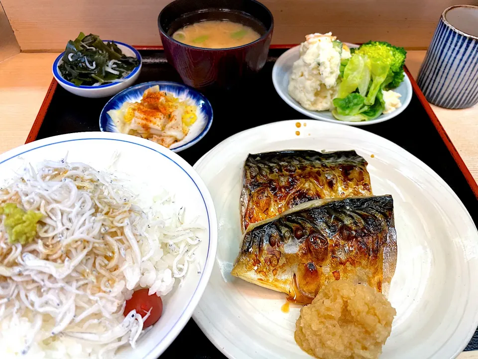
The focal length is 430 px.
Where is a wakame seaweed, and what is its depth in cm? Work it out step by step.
Position in the image: (95, 61)
Edge pixels: (62, 59), (139, 64)
Apparent span = √((139 − 62)² + (64 − 59)²) = 77 px
Physical span ≈ 7.4 cm
Depth = focal length × physical span ÷ apparent span = 430 × 7.4 ÷ 77 = 41.3 cm
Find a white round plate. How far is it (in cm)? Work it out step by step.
Position in the image: (327, 115)
Edge pixels: (272, 77), (403, 110)
Apparent span = √((403 − 272)² + (110 − 77)²) = 135 px
Physical span ≈ 13.5 cm
Depth = focal length × physical span ÷ apparent span = 430 × 13.5 ÷ 135 = 43.0 cm
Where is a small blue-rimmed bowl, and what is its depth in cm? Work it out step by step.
Position in the image: (175, 92)
Edge pixels: (107, 102), (212, 116)
Apparent span = √((212 − 107)² + (116 − 102)²) = 106 px
Physical span ≈ 9.9 cm
Depth = focal length × physical span ÷ apparent span = 430 × 9.9 ÷ 106 = 40.2 cm
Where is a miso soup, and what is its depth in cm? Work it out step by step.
Position in the image: (216, 35)
Edge pixels: (172, 36), (260, 35)
Apparent span = √((260 − 172)² + (36 − 35)²) = 88 px
Physical span ≈ 8.4 cm
Depth = focal length × physical span ÷ apparent span = 430 × 8.4 ÷ 88 = 41.0 cm
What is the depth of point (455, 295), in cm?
30.4
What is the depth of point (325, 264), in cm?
30.5
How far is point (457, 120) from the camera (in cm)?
44.3
